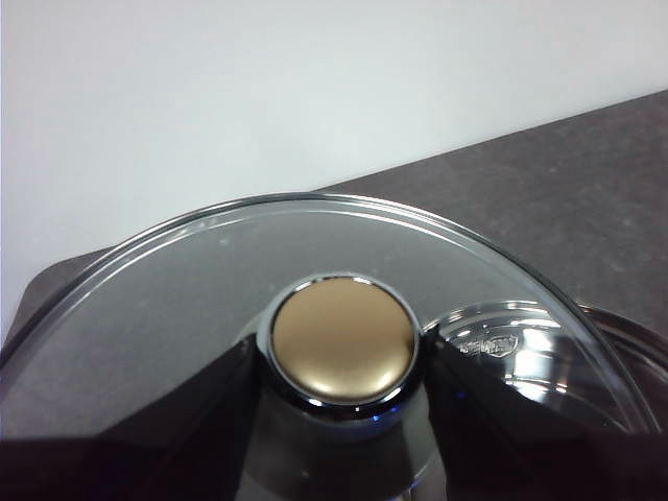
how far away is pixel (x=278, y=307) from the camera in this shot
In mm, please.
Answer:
125 millimeters from the camera.
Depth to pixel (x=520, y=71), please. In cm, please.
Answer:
Depth: 75.3 centimeters.
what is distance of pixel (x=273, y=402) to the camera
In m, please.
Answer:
I'd estimate 0.119 meters.
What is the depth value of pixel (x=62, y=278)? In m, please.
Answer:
It's about 0.759 meters away.
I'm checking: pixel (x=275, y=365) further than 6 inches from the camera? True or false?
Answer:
False.
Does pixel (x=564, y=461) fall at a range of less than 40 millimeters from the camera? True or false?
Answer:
False.
